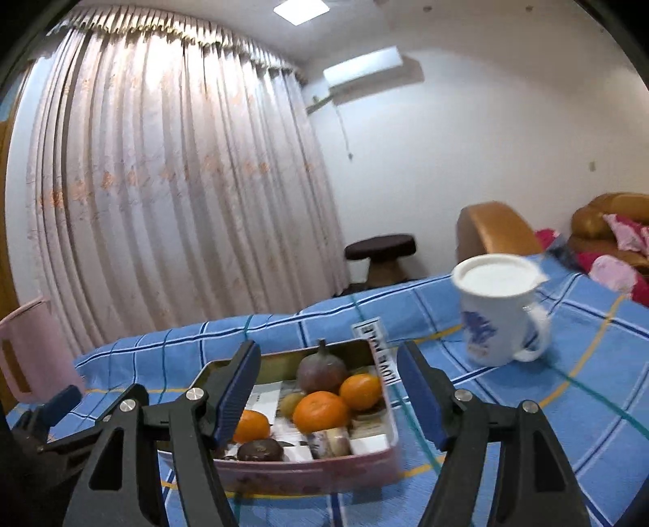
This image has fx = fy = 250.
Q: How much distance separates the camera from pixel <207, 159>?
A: 119.3 centimeters
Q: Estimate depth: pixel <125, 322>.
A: 83.9 centimeters
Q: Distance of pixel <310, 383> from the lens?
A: 22.6 centimeters
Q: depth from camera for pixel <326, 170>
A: 241.1 centimeters
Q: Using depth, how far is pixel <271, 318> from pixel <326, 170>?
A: 238.7 centimeters
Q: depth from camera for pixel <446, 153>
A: 189.1 centimeters
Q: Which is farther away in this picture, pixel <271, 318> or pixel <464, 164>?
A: pixel <464, 164>
